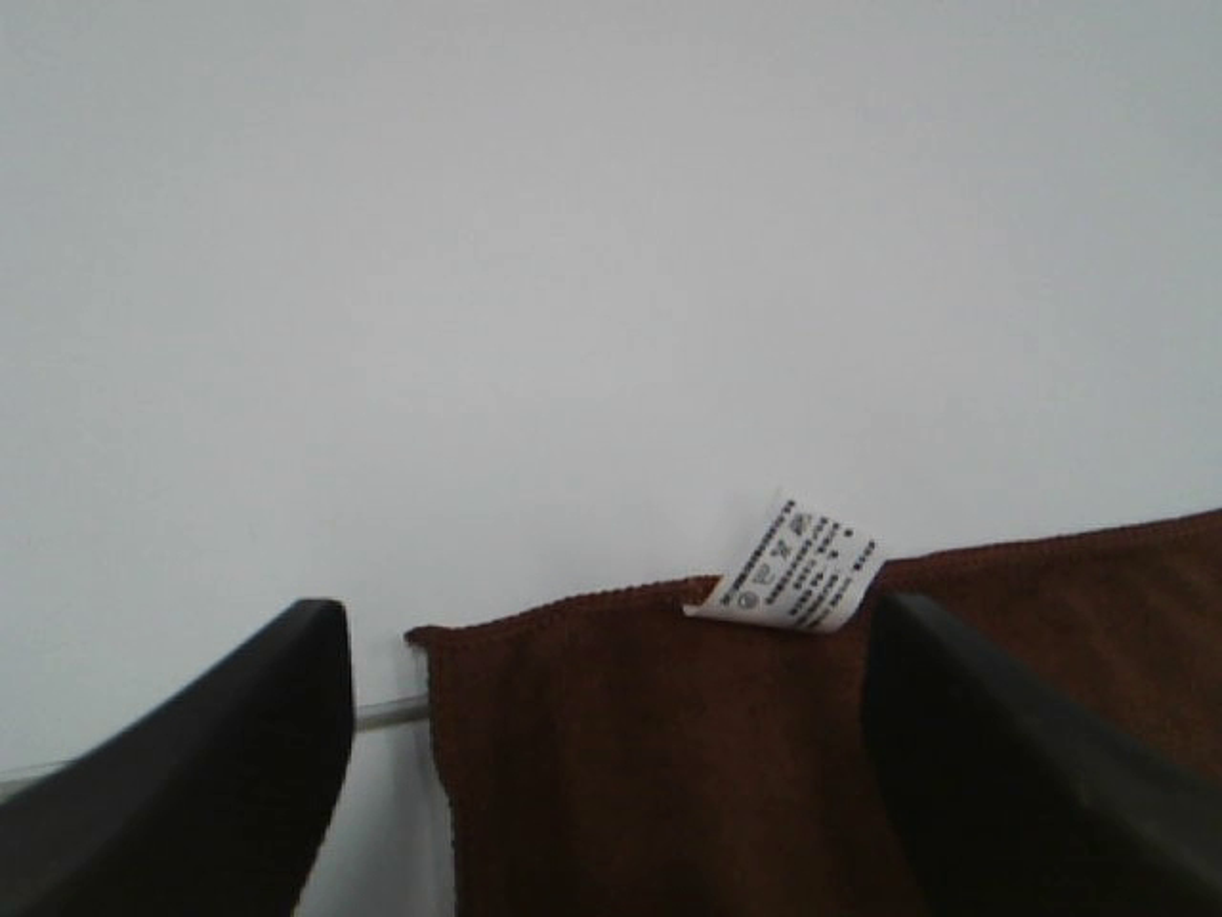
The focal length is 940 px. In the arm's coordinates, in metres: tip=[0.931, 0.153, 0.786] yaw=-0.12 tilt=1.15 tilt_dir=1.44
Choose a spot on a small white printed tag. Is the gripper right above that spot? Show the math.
Small white printed tag: at (793, 570)
Spot straight below the gripper: (592, 844)
Gap right in the picture: about 0.039 m
Gap up in the picture: about 0.050 m
Picture right, in the arm's axes = (cos(yaw), sin(yaw)) = (cos(-0.12), sin(-0.12)) = (0.993, -0.120)
Picture up, in the arm's axes = (-sin(yaw), cos(yaw)) = (0.120, 0.993)
Move = gap right * picture right + gap up * picture up = 0.039 * (0.993, -0.120) + 0.050 * (0.120, 0.993) = (0.045, 0.045) m
Goal = tip + move = (0.931, 0.153) + (0.045, 0.045) = (0.976, 0.198) m
Length of the move = sqrt(0.045^2 + 0.045^2) = 0.064 m
Lined up (within 0.02 m)? 0.064 >= 0.02, so no
